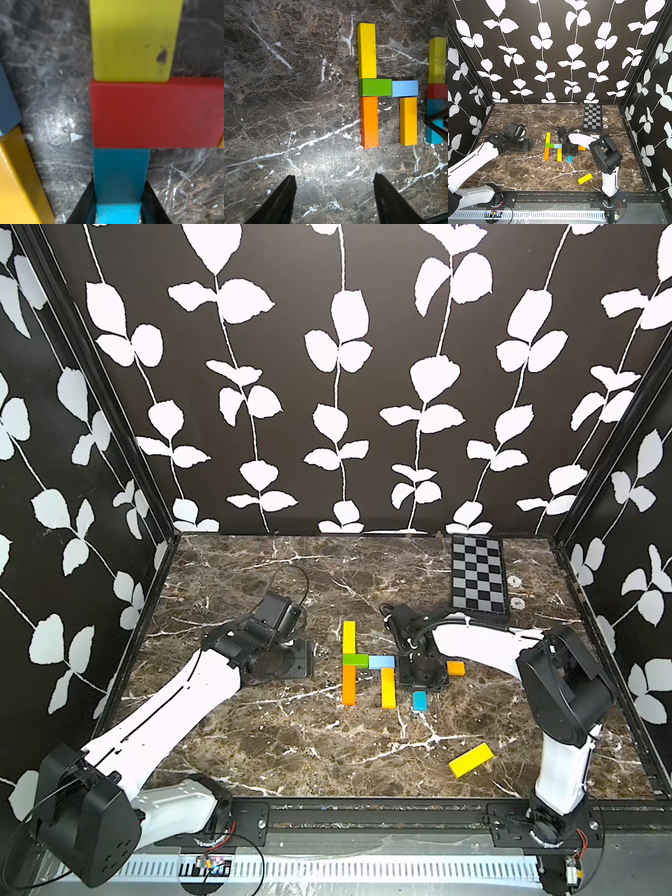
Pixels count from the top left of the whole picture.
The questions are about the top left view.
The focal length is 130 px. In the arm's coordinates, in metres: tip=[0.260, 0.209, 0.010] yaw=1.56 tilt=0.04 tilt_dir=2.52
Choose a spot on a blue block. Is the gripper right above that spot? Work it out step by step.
Blue block: pixel (120, 166)
Where the gripper would land: (118, 184)
Offset right in the image ≈ 0.001 m
Offset up in the image ≈ 0.030 m
Image right, in the arm's axes = (cos(yaw), sin(yaw)) = (cos(1.56), sin(1.56)) = (0.011, 1.000)
Image up, in the arm's axes = (-sin(yaw), cos(yaw)) = (-1.000, 0.011)
Move = offset right × image right + offset up × image up = 0.001 × (0.011, 1.000) + 0.030 × (-1.000, 0.011) = (-0.030, 0.001) m
Goal = tip + move = (0.260, 0.209) + (-0.030, 0.001) = (0.230, 0.210) m
Distance to move = √((-0.030)² + 0.001²) = 0.030 m
Lined up (within 0.02 m)? 0.030 ≥ 0.02, so no
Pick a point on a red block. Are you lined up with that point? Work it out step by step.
Red block: pixel (160, 112)
Where the gripper would land: (118, 184)
Offset right in the image ≈ 0.017 m
Offset up in the image ≈ 0.061 m
Image right, in the arm's axes = (cos(yaw), sin(yaw)) = (cos(1.56), sin(1.56)) = (0.011, 1.000)
Image up, in the arm's axes = (-sin(yaw), cos(yaw)) = (-1.000, 0.011)
Move = offset right × image right + offset up × image up = 0.017 × (0.011, 1.000) + 0.061 × (-1.000, 0.011) = (-0.061, 0.018) m
Goal = tip + move = (0.260, 0.209) + (-0.061, 0.018) = (0.199, 0.227) m
Distance to move = √((-0.061)² + 0.018²) = 0.064 m
Lined up (within 0.02 m)? 0.064 ≥ 0.02, so no
